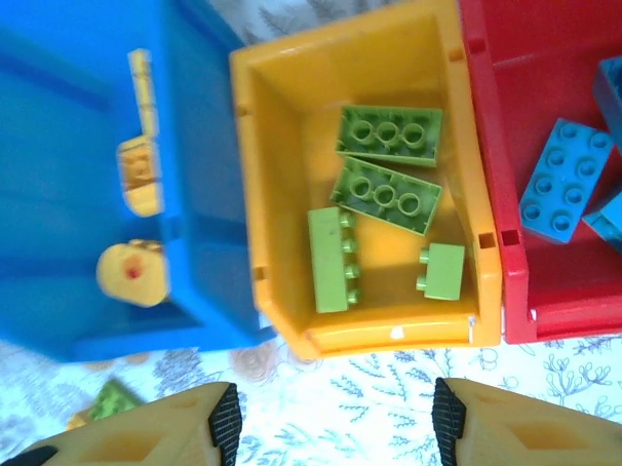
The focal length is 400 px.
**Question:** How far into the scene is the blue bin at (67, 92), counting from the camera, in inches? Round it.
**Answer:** About 12 in

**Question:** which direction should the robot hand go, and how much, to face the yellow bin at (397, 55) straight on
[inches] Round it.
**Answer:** Right: 1 in, up: 3 in

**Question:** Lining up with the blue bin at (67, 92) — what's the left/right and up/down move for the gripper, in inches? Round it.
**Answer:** Left: 8 in, up: 2 in

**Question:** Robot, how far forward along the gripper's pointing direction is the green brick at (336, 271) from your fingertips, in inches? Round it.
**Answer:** About 6 in

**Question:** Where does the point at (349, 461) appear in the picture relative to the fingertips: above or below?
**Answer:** Below

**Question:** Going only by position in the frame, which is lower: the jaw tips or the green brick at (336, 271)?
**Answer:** The jaw tips

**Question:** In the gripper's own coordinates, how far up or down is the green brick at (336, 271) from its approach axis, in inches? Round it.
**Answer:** Down: 2 in

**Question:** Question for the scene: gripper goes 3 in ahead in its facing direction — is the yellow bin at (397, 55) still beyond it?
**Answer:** Yes

